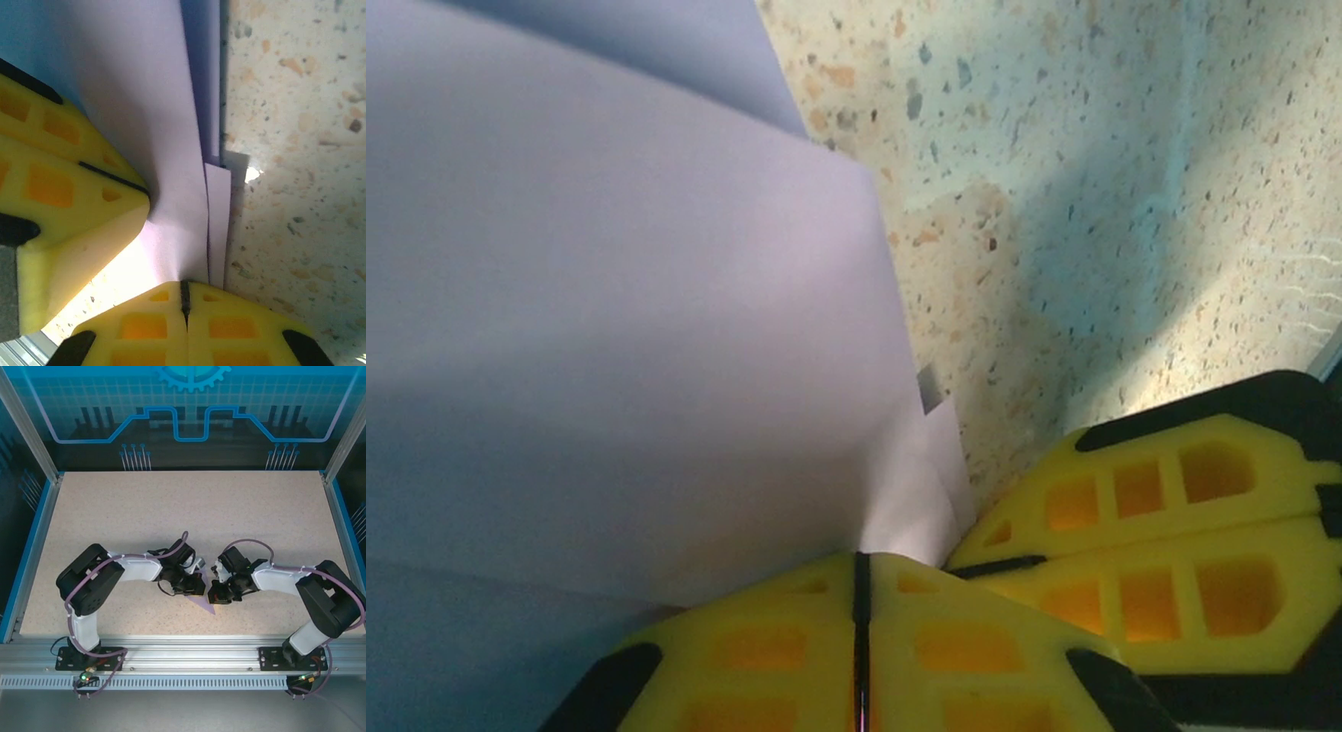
the paper at (626, 336) depth (from camera) ... 6 cm.
shift to point the jaws at the paper at (626, 336) ... Left 2 cm; up 5 cm.
